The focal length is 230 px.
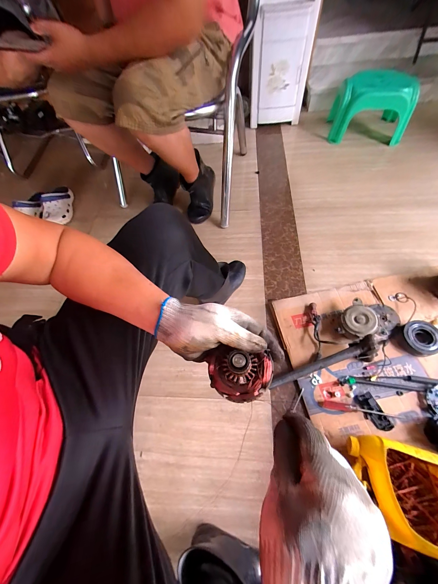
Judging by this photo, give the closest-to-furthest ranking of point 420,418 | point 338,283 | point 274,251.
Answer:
point 420,418
point 338,283
point 274,251

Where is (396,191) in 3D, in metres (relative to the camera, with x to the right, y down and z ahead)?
(0.882, -0.502, 1.152)

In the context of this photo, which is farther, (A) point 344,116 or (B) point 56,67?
(A) point 344,116

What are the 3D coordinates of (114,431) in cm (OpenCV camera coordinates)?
(-16.2, 21.6, 35.9)

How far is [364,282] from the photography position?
0.852 meters

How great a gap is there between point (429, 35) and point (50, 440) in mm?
2908

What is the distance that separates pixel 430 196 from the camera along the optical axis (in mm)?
1103

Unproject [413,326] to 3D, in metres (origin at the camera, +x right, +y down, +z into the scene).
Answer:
(0.611, 0.107, 0.726)

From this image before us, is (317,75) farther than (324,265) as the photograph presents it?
Yes

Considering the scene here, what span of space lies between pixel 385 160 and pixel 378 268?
810 mm

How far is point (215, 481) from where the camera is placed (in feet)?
2.003

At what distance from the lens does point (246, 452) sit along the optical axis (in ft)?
2.055

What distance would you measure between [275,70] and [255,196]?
82.8 cm

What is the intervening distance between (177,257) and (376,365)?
0.683m

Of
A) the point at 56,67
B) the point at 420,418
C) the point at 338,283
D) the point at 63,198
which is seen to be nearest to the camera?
the point at 56,67

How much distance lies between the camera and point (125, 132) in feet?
2.447

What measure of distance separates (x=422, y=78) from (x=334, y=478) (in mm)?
2482

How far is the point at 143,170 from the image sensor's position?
2.997 ft

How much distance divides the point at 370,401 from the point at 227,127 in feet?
3.517

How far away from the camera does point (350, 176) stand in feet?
4.006

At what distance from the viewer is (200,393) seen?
72.4cm

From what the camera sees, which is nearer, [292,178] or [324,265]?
[324,265]

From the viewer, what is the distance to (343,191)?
1.148 m
